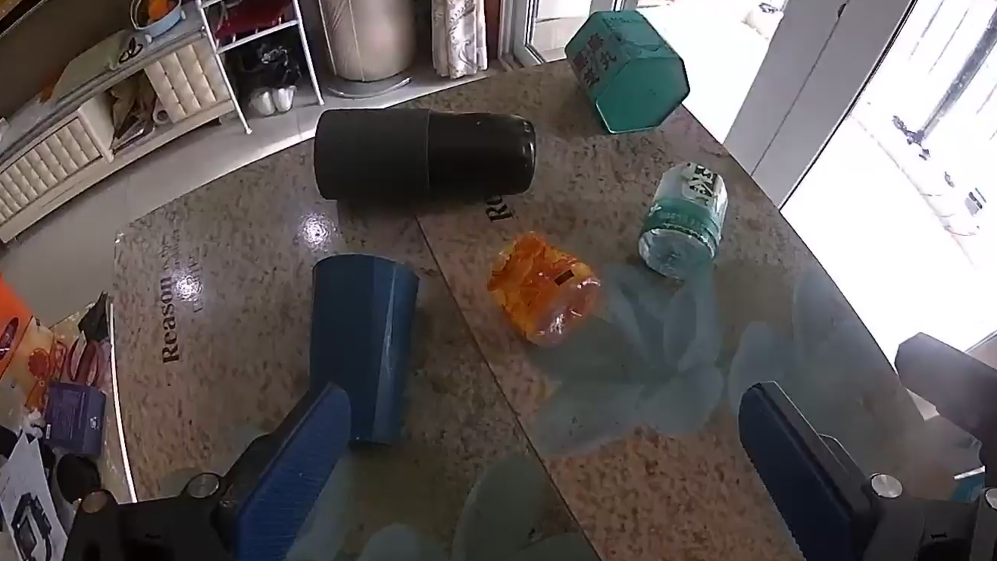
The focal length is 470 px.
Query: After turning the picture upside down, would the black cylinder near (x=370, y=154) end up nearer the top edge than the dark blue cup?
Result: no
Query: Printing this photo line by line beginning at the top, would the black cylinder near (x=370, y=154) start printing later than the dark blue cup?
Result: no
